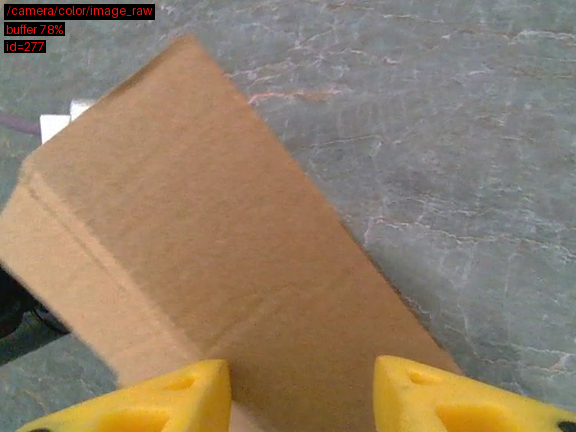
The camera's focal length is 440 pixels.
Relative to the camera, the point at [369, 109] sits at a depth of 33.6 cm.
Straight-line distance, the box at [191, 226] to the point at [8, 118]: 53.4 cm.
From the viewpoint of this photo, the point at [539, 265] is 26.2 cm away.
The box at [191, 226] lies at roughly 9.9 cm from the camera.
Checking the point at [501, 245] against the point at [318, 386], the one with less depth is the point at [318, 386].
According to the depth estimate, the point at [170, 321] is 9.8 cm from the camera.
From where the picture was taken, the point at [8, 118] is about 52.0 cm away.
